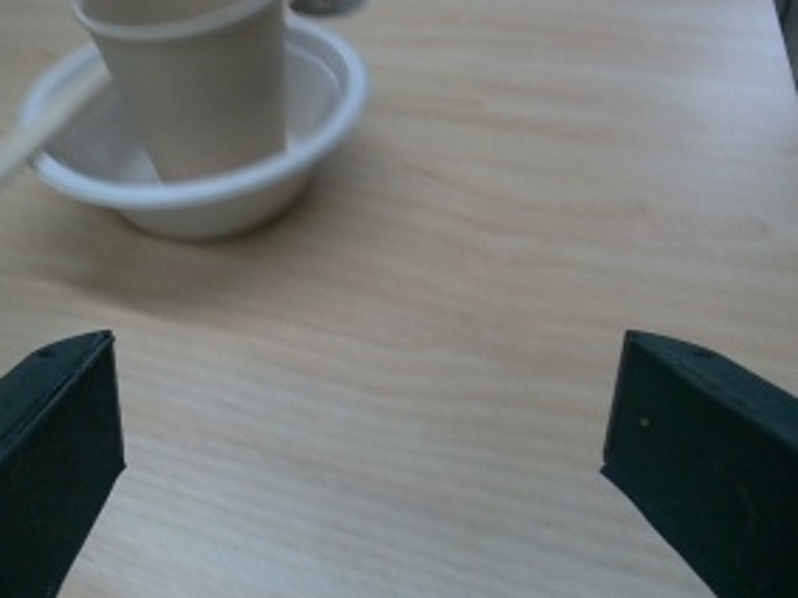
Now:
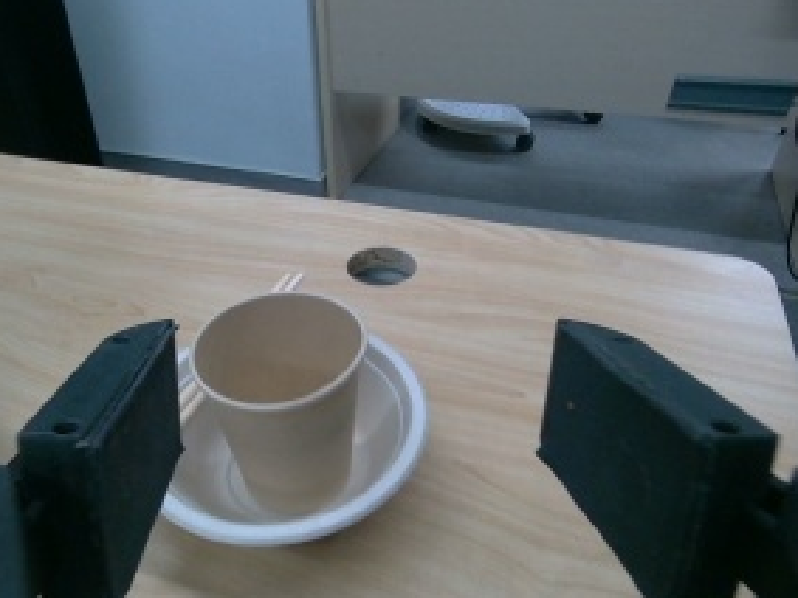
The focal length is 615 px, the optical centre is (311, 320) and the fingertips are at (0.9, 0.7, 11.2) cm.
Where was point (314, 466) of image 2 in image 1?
[231, 137]
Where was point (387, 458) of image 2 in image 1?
[320, 124]
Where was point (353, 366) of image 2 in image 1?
out of view
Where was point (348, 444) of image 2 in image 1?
[278, 136]
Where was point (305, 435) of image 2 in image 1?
[217, 86]
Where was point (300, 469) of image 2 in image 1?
[216, 141]
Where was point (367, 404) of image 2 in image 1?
[302, 94]
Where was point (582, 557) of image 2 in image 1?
[540, 237]
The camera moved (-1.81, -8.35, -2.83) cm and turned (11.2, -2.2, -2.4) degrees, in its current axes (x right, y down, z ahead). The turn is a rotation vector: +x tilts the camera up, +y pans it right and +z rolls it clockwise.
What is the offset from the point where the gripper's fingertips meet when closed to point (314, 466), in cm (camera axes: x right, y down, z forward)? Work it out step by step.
In image 1: (231, 137)
Lens distortion: small
Corrected for the turn = (231, 137) rotated by (-11.2, 2.2, 2.4) degrees = (262, 260)
Disparity in y = 260 − 466 = -206 px
Pixels from centre = 260 − 320 = -60 px
Depth = (focal length × move down − pixels from centre × move ahead) ÷ disparity = (615 × (-8.35) − (-60) × (-2.83)) ÷ (-206) = (-5135.25 − 169.8) ÷ (-206) = -5305.05 ÷ (-206) = 25.8 cm
Right of the camera = (x − centre x) × depth ÷ focal length = (314 − 311) × 25.8 ÷ 615 = 0.1 cm
Down from the camera = (y − centre y) × depth ÷ focal length = (466 − 320) × 25.8 ÷ 615 = 6.1 cm
From the fingertips = (right, down, depth) − fingertips = (0.1, 6.1, 25.8) − (0.9, 0.7, 11.2) = (-0.8, 5.4, 14.6) cm
Between the fingers? no
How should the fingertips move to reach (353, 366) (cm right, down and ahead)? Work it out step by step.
In image 1: out of view, so can't triangulate
Depth ≈ 23.7 cm
Right of the camera = (x − centre x) × depth ÷ focal length = (353 − 311) × 23.7 ÷ 615 = 1.6 cm
Down from the camera = (y − centre y) × depth ÷ focal length = (366 − 320) × 23.7 ÷ 615 = 1.8 cm
From the fingertips = (right, down, depth) − fingertips = (1.6, 1.8, 23.7) − (0.9, 0.7, 11.2) = (0.7, 1.1, 12.5) cm
Between the fingers? no
